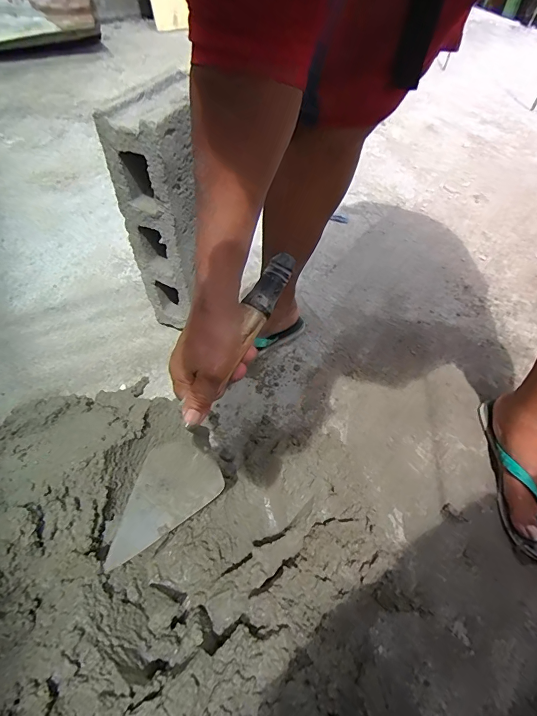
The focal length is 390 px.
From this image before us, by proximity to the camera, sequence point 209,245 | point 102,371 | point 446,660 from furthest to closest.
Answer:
point 102,371, point 446,660, point 209,245

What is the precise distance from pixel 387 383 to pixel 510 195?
2.746 feet

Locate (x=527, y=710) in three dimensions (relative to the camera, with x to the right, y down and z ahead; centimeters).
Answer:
(30.0, 40.9, 45.5)

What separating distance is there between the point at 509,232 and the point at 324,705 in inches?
44.31

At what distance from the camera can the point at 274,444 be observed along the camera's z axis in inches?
24.04

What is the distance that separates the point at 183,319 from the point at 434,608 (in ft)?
2.00

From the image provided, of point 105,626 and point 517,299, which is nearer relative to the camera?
point 105,626

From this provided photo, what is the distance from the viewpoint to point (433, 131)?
1.46m

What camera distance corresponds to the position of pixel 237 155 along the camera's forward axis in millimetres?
327

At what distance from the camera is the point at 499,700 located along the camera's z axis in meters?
0.46

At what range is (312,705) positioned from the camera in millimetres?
386

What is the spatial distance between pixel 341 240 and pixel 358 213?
0.13 m

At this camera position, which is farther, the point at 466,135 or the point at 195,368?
the point at 466,135

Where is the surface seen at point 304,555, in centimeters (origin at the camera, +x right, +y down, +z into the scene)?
(4.7, 25.9, 51.4)

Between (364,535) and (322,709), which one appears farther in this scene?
(364,535)

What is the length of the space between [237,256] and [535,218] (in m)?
1.11

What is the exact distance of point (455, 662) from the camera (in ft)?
1.57

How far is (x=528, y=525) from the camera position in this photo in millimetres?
554

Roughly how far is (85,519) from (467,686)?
1.637ft

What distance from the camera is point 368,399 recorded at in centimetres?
71.3

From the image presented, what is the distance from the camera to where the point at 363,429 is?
0.68 m

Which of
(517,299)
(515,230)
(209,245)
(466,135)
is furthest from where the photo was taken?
(466,135)

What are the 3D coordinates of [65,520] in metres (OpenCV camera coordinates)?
(-0.246, 0.198, 0.478)
